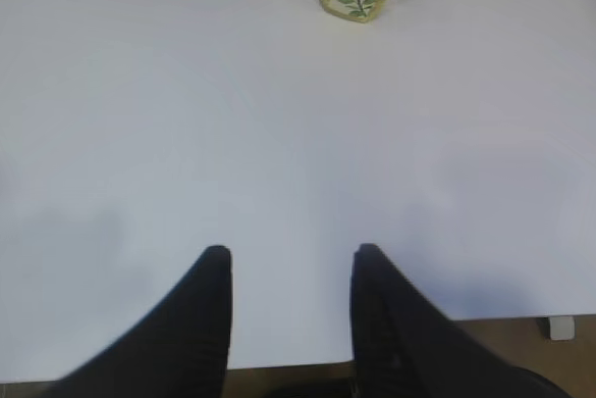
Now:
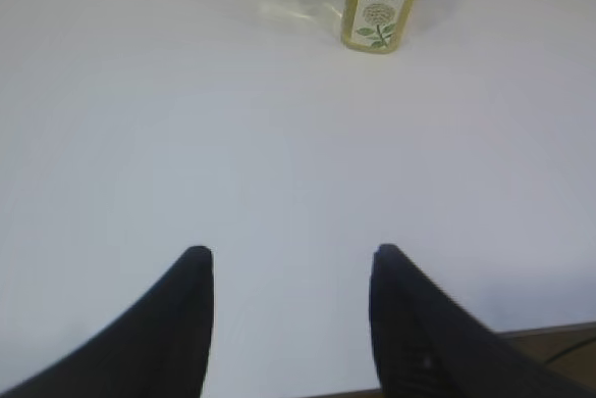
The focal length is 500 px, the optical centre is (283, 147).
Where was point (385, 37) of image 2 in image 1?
[365, 8]
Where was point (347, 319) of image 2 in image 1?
[287, 302]
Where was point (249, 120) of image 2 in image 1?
[212, 86]
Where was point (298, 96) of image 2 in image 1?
[266, 63]
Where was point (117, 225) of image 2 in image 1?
[69, 191]
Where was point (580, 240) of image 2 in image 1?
[513, 240]
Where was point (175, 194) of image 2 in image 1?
[131, 162]
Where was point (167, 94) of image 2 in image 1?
[128, 47]
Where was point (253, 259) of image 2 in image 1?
[204, 237]
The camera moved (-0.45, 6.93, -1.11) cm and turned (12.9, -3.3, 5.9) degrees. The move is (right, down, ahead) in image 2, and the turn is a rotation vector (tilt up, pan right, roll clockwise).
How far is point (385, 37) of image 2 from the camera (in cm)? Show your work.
Match in image 1: (365, 8)
Lens distortion: small
Corrected for the turn = (365, 8) rotated by (-12.9, 3.3, -5.9) degrees = (383, 114)
Shift in y = 114 - 37 = 77 px
Pixels from centre = 114 - 147 = -33 px
Depth = (focal length * move down - pixels from centre * move ahead) / shift = (500 * 6.93 - (-33) * (-1.11)) / 77 = (3465 - 36.63) / 77 = 3428.37 / 77 = 44.5 cm
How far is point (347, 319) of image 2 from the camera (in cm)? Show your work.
Match in image 1: (287, 302)
Lens distortion: small
Corrected for the turn = (287, 302) rotated by (-12.9, 3.3, -5.9) degrees = (342, 435)
Shift in y = 435 - 319 = 116 px
Pixels from centre = 435 - 147 = 288 px
Depth = (focal length * move down - pixels from centre * move ahead) / shift = (500 * 6.93 - 288 * (-1.11)) / 116 = (3465 - (-319.68)) / 116 = 3784.68 / 116 = 32.6 cm
